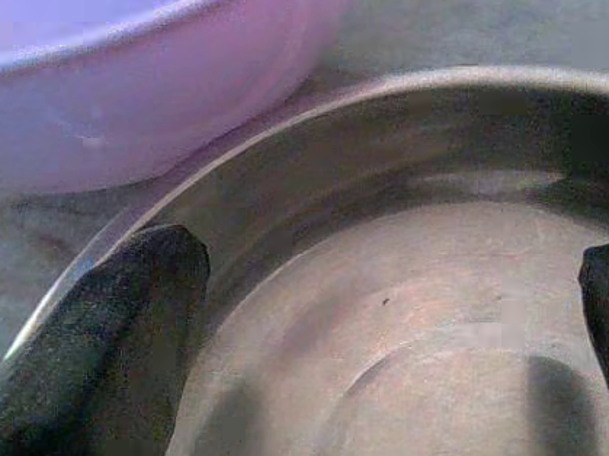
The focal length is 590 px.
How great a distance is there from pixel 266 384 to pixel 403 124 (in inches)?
2.49

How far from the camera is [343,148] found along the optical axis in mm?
131

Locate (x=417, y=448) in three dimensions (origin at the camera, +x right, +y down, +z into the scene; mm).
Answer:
(21, 40, 108)

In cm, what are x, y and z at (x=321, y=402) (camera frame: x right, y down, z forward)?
(0.4, 3.4, 11.5)

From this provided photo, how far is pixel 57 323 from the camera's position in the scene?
71 mm

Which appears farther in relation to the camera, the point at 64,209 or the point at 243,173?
the point at 64,209

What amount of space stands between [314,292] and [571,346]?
0.175 ft

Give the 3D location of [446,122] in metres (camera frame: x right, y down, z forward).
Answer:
(0.032, -0.024, 0.132)

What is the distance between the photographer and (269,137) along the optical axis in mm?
126

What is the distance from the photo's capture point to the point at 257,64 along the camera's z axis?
0.127 meters

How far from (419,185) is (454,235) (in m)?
0.015

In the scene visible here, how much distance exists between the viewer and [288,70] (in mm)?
140

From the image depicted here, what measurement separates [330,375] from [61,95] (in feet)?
0.233

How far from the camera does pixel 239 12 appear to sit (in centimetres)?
11.0

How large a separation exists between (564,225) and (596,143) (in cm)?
1.9

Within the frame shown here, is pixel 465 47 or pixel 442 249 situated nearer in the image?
pixel 442 249

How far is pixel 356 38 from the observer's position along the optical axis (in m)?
0.181

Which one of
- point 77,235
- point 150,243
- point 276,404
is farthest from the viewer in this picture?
point 77,235

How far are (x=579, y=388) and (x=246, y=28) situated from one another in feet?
0.309

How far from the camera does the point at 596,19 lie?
0.174m

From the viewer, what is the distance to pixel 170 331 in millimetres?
82

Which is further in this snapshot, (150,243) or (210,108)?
(210,108)

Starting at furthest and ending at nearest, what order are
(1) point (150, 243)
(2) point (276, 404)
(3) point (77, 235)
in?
(3) point (77, 235) > (2) point (276, 404) > (1) point (150, 243)
